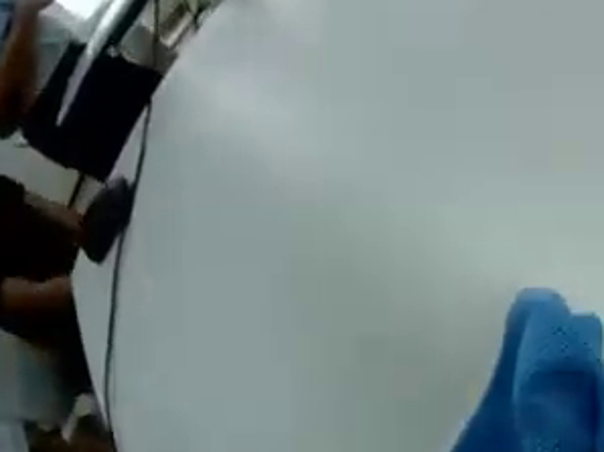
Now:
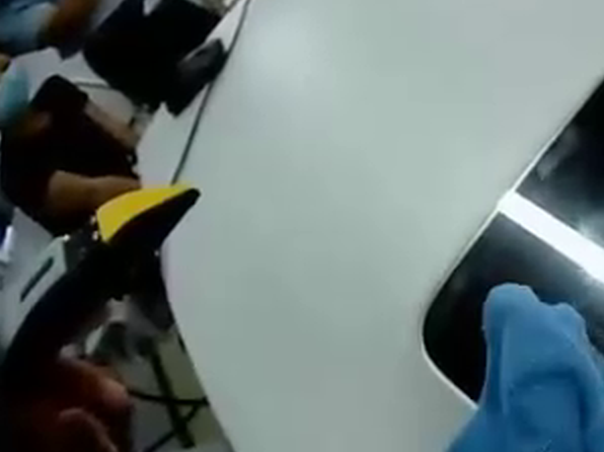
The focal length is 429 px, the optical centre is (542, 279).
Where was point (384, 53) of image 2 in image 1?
[264, 279]
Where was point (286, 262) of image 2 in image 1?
out of view
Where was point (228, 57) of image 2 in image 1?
[134, 196]
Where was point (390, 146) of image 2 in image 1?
[290, 427]
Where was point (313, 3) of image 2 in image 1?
[199, 151]
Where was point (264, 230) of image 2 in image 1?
out of view
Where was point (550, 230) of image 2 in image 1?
out of view
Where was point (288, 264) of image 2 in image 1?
out of view
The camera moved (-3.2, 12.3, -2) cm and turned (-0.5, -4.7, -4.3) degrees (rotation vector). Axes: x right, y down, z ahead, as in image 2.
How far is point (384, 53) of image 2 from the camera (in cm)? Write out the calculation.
In image 1: (264, 279)
Lens distortion: too large to triangulate
Estimated depth ≈ 21.7 cm
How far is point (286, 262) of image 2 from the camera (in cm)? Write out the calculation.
In image 1: out of view, so can't triangulate
Estimated depth ≈ 19.5 cm
